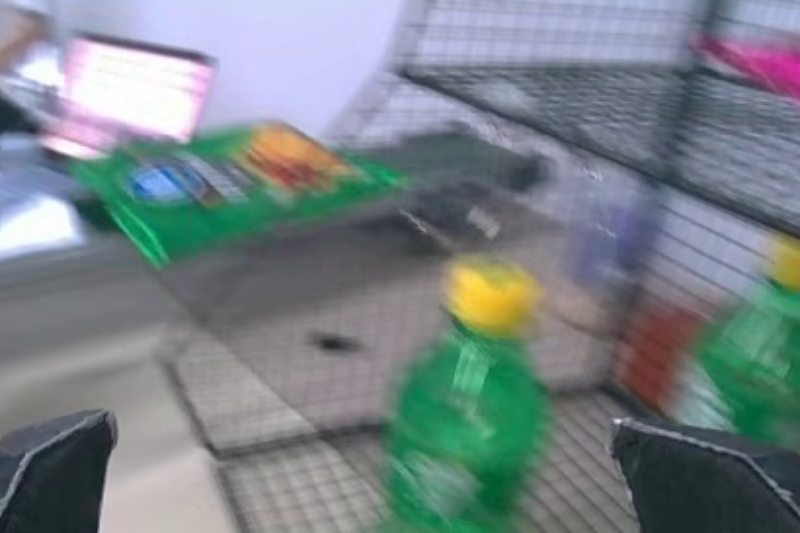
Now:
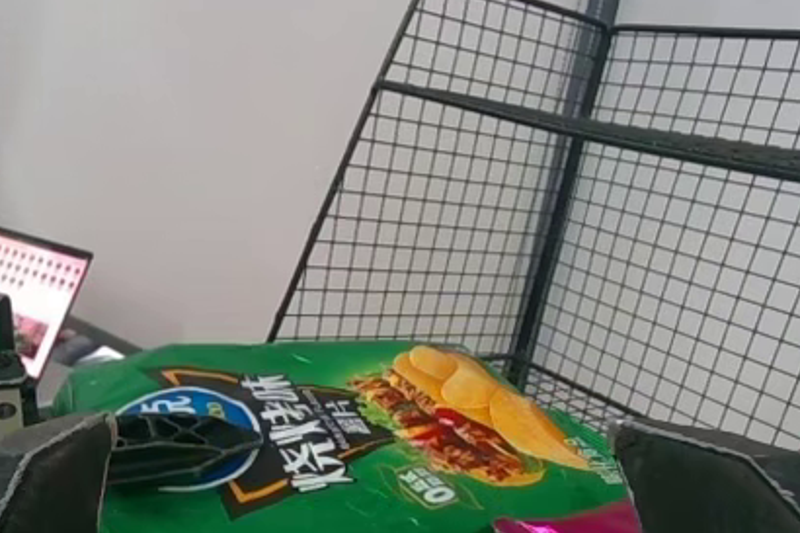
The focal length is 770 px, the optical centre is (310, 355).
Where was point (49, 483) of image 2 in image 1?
on the gripper
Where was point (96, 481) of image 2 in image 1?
on the gripper
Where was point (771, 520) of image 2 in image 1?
on the gripper
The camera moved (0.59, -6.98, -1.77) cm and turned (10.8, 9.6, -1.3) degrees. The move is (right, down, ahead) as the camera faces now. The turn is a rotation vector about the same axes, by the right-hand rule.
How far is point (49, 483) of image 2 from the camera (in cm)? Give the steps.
In image 1: it moves with the camera, so can't triangulate
Depth ≈ 7.8 cm
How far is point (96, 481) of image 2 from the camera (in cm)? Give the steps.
In image 1: it moves with the camera, so can't triangulate
Depth ≈ 9.4 cm
